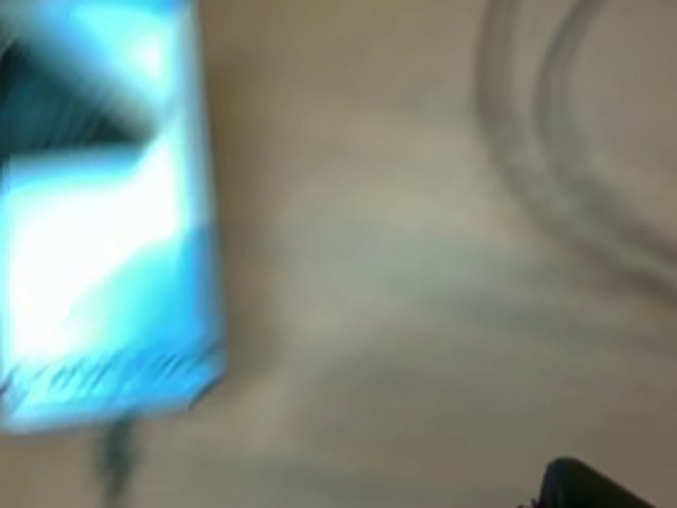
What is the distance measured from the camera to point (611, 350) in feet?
1.348

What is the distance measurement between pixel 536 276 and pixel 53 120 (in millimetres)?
256

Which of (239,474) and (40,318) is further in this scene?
(239,474)

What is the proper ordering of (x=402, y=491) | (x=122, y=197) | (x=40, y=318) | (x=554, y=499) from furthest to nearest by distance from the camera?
(x=402, y=491)
(x=122, y=197)
(x=40, y=318)
(x=554, y=499)

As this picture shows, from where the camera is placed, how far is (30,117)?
0.797ft

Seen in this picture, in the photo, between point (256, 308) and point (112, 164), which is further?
point (256, 308)

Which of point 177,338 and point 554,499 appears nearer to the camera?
point 554,499

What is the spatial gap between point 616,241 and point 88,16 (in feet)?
0.893

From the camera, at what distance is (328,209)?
41.9 cm

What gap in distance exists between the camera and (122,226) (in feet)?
0.912

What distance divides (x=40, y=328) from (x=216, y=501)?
183 mm

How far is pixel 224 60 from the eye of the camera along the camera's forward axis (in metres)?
0.426

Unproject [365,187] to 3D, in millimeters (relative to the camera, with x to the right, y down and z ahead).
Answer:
(13, -35, 419)

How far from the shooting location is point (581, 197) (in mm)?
416

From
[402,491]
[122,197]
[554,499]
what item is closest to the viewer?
[554,499]

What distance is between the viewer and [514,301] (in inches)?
16.28

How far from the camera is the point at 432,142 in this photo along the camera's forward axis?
420 millimetres

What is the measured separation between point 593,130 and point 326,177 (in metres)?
0.134

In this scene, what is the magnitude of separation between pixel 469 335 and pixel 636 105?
14.1 cm

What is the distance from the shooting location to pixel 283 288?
0.416m

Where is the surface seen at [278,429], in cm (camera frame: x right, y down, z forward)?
(-3.1, 8.8, 41.1)

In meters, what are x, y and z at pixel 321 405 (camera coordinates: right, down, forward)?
(-0.010, 0.075, 0.412)

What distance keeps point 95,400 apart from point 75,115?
9.5cm
